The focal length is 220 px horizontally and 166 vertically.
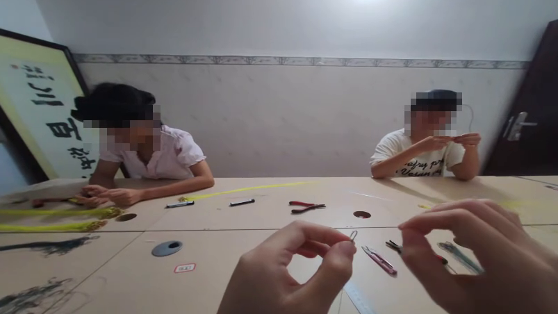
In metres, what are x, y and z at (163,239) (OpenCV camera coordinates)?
(-0.292, 0.280, 0.559)

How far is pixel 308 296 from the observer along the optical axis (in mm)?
100

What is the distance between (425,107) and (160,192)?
123.7 cm

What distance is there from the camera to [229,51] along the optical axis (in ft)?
6.018

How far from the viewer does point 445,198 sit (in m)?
0.762

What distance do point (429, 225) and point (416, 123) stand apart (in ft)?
3.588

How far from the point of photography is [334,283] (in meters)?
0.104

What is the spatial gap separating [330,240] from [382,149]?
3.667ft

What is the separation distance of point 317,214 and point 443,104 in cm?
91.3

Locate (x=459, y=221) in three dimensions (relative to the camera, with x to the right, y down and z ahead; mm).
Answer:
(101, 48, 109)

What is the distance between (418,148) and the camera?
2.694ft

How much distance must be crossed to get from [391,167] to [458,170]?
31.6cm

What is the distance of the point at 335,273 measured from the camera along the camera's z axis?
0.349 feet

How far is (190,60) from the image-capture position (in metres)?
1.903

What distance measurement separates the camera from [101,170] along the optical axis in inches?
40.17

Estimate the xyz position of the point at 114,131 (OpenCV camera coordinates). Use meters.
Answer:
(-0.576, -0.113, 0.861)

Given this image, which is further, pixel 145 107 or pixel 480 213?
pixel 145 107

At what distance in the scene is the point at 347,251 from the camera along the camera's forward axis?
0.120 meters

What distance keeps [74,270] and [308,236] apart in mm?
599
